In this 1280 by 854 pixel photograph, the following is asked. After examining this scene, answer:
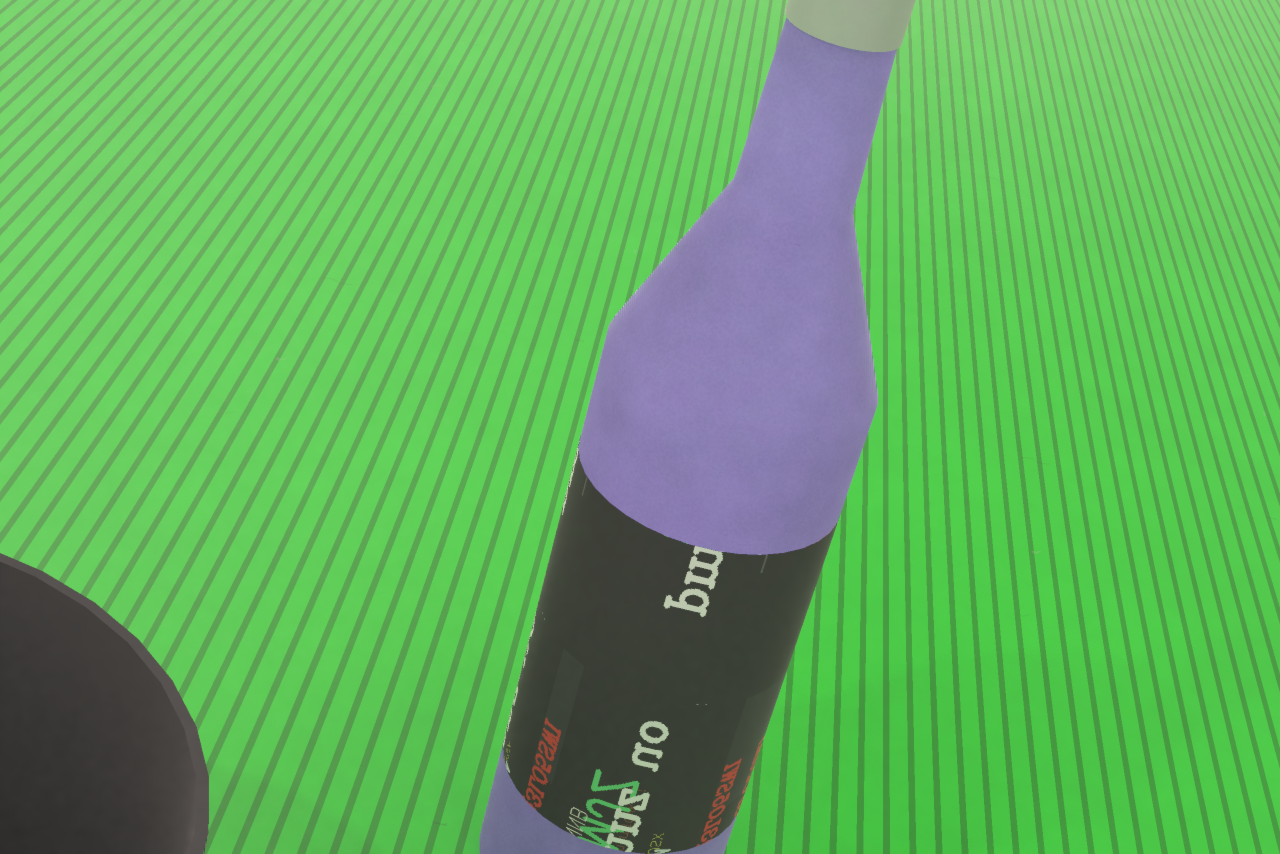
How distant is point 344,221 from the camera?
3.152 feet

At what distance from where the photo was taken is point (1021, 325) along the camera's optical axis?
1.037 m

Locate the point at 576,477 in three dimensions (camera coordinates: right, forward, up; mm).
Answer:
(-18, 545, -14)

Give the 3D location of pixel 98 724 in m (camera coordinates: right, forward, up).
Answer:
(-0.140, 0.509, -0.077)

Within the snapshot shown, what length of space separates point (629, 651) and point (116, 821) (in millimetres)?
142

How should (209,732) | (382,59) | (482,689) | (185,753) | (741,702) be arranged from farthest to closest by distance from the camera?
(382,59) > (482,689) > (209,732) > (741,702) > (185,753)

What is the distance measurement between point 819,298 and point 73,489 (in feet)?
1.139

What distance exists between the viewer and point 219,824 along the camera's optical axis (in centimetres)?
60.5

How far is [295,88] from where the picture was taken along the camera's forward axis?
42.54 inches

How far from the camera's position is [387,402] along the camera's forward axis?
0.831 m

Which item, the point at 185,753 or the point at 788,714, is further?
the point at 788,714

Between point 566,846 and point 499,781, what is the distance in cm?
3.4

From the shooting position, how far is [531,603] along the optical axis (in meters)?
0.736

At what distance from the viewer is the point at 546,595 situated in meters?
0.566

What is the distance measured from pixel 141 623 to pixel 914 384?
0.421 m

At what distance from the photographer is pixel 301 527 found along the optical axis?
0.743 meters

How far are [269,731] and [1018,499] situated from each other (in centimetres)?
38.2

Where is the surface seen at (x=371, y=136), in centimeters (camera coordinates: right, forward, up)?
(-14.3, 105.1, 15.5)

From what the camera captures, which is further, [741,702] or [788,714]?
[788,714]

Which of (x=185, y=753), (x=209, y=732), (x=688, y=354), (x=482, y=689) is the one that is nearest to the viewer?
(x=185, y=753)

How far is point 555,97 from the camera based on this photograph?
115.4 centimetres

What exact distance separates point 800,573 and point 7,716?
0.711ft

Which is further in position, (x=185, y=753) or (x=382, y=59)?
(x=382, y=59)
